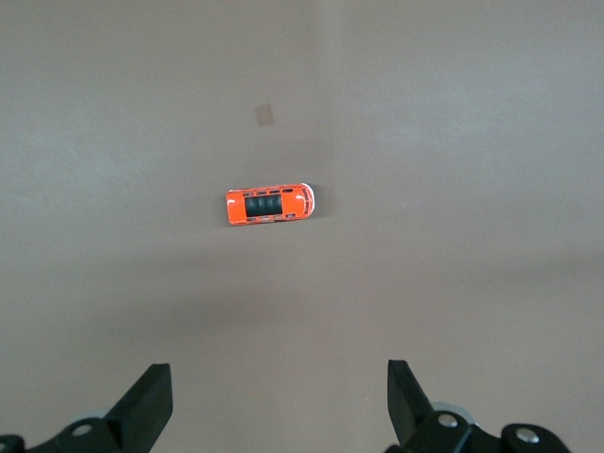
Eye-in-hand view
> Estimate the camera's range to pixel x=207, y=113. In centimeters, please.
52.9
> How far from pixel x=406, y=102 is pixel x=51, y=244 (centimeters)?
57.9
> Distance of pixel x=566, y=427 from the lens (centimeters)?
59.0
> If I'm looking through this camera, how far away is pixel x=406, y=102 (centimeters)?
51.9
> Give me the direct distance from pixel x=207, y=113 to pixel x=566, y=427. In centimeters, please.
75.1
